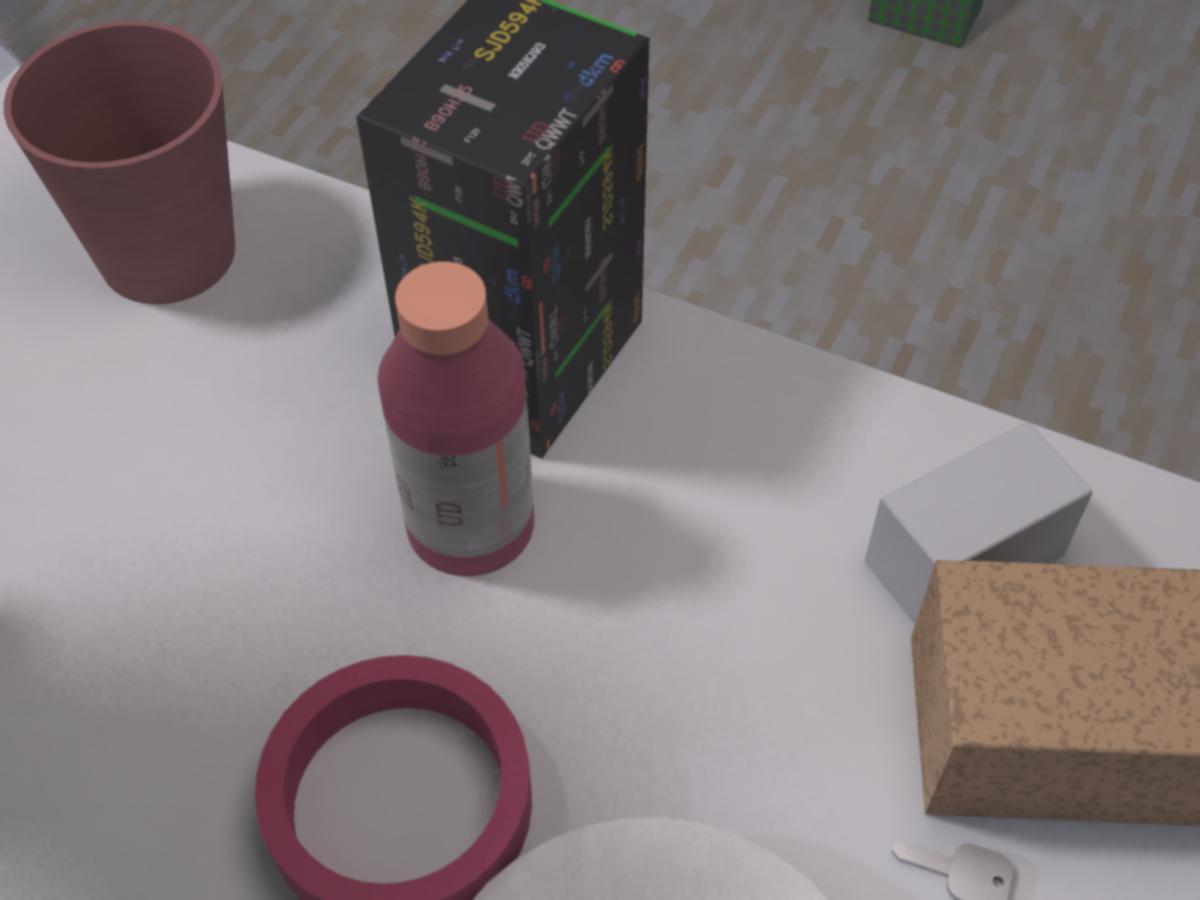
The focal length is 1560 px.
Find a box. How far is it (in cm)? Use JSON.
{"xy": [522, 184], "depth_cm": 52.3}
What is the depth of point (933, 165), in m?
2.087
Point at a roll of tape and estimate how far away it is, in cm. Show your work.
Position in the image: (368, 698)
Endpoints: (256, 777), (530, 777)
Size in pixels = 530 − 256 = 274 px
Actual size ≈ 9.6 cm
Depth = focal length × actual size / size in pixels = 1560 × 9.6 / 274 = 54.7 cm
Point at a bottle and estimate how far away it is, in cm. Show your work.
Position in the image: (457, 425)
Endpoints: (386, 430), (526, 407)
Size in pixels = √((526 − 386)² + (430 − 407)²) = 142 px
Actual size ≈ 5.1 cm
Depth = focal length × actual size / size in pixels = 1560 × 5.1 / 142 = 56.0 cm
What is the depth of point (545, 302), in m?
0.582
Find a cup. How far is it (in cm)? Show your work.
Position in the image: (126, 112)
Endpoints: (73, 32), (225, 272)
Size in pixels = √((225 − 73)² + (272 − 32)²) = 284 px
Actual size ≈ 11.9 cm
Depth = focal length × actual size / size in pixels = 1560 × 11.9 / 284 = 65.4 cm
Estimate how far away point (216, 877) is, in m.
0.549
